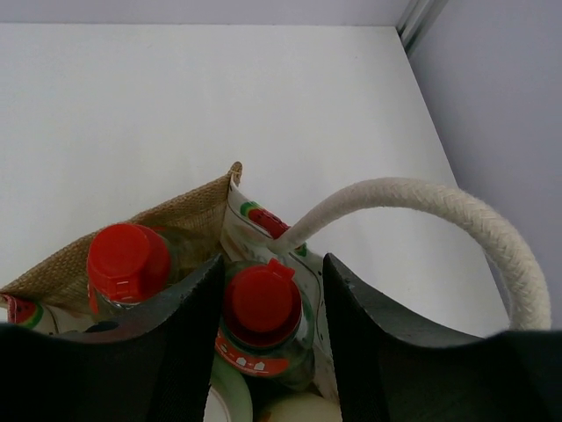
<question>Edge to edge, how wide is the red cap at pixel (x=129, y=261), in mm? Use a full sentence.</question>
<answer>The physical width of the red cap at pixel (x=129, y=261) comes out to 30 mm.</answer>
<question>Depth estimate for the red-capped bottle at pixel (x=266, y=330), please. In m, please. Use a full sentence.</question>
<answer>The red-capped bottle at pixel (x=266, y=330) appears at a camera distance of 0.117 m.</answer>
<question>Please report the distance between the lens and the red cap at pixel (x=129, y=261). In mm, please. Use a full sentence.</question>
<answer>In this image, the depth of the red cap at pixel (x=129, y=261) is roughly 122 mm.</answer>
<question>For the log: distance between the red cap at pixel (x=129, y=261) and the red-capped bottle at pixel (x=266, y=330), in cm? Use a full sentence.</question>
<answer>Measured point to point, the red cap at pixel (x=129, y=261) and the red-capped bottle at pixel (x=266, y=330) are 5.4 cm apart.</answer>
